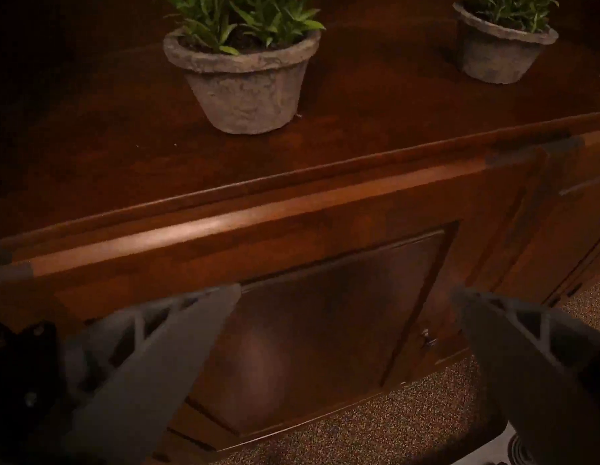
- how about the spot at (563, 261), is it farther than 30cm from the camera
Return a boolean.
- True
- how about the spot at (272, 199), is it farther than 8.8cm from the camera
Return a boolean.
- True
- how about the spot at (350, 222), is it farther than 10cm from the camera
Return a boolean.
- True
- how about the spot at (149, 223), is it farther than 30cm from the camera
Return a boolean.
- False
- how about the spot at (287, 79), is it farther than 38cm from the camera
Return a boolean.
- False
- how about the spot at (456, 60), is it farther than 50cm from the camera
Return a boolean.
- False
